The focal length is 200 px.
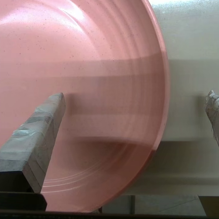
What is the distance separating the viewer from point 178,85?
0.428 ft

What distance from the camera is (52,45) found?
142 millimetres

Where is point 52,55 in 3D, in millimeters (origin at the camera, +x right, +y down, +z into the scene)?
(-41, -39, 144)

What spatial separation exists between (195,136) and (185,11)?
86 millimetres

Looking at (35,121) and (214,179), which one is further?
(214,179)

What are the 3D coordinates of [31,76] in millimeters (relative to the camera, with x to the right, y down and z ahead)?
(-57, -25, 148)

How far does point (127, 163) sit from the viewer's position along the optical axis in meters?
0.144

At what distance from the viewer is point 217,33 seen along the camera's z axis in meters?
0.117

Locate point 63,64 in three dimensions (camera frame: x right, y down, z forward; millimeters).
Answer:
(-33, -33, 144)

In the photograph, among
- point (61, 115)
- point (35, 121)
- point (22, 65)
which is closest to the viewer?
point (35, 121)

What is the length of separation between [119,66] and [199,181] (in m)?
0.111

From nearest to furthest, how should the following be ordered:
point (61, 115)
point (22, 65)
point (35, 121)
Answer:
point (35, 121) < point (61, 115) < point (22, 65)

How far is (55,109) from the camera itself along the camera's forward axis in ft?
0.369

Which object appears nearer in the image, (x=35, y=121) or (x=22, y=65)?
(x=35, y=121)

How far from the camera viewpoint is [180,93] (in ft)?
0.433

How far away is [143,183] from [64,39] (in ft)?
0.416

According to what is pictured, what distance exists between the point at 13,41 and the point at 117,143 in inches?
4.22

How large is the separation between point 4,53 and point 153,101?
115 millimetres

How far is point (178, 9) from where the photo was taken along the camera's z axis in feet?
0.381

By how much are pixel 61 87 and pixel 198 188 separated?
135 millimetres

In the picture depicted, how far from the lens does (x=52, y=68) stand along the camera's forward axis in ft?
0.477

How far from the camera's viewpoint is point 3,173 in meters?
0.074

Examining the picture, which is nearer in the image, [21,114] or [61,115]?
[61,115]
